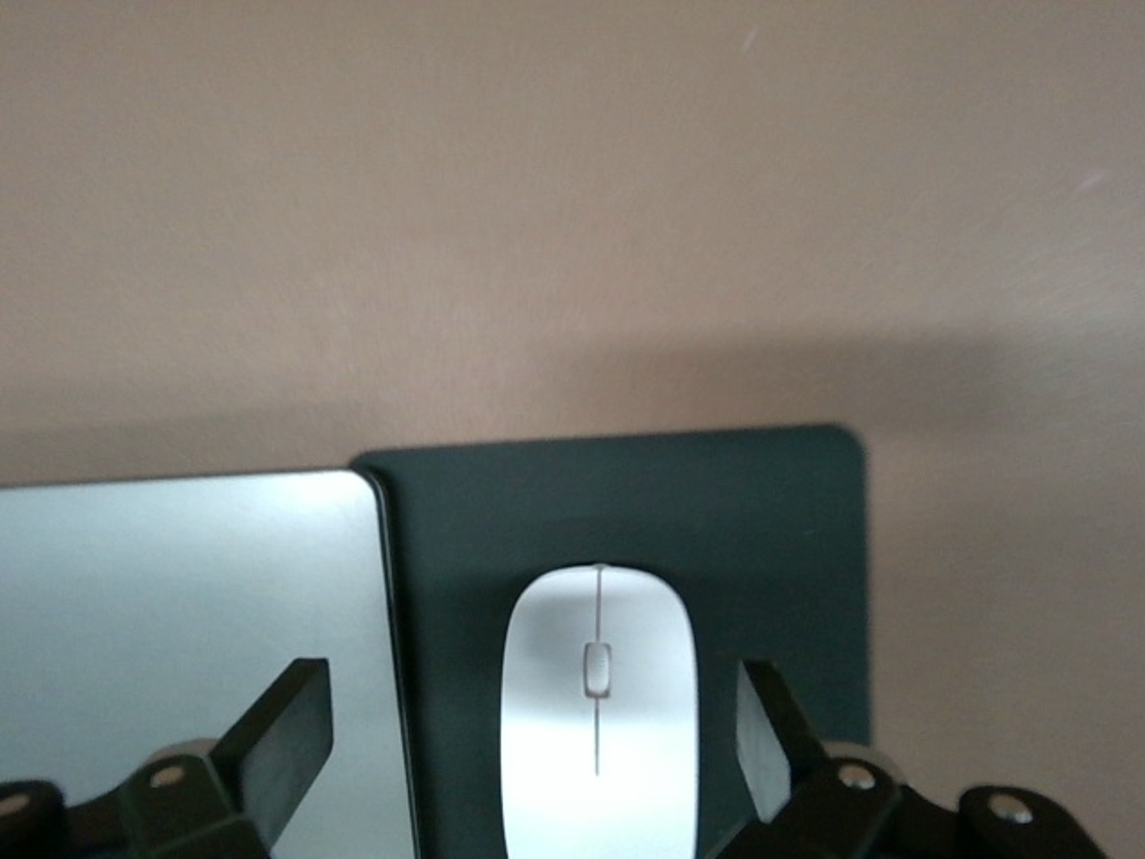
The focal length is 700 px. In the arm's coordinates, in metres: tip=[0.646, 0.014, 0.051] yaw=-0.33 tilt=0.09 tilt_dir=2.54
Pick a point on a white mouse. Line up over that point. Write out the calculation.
White mouse: at (598, 716)
Going straight down, the gripper lands at: (557, 633)
Error right in the picture ≈ 0.012 m
Error up in the picture ≈ -0.026 m
Picture right, in the arm's axes = (cos(yaw), sin(yaw)) = (cos(-0.33), sin(-0.33)) = (0.946, -0.324)
Picture up, in the arm's axes = (-sin(yaw), cos(yaw)) = (0.324, 0.946)
Move = error right × picture right + error up × picture up = 0.012 × (0.946, -0.324) + (-0.026) × (0.324, 0.946) = (0.003, -0.028) m
New position = tip + move = (0.646, 0.014) + (0.003, -0.028) = (0.649, -0.014) m
Length of the move = √(0.003² + (-0.028)²) = 0.028 m
Lined up already (within 0.02 m)? 0.028 ≥ 0.02, so no
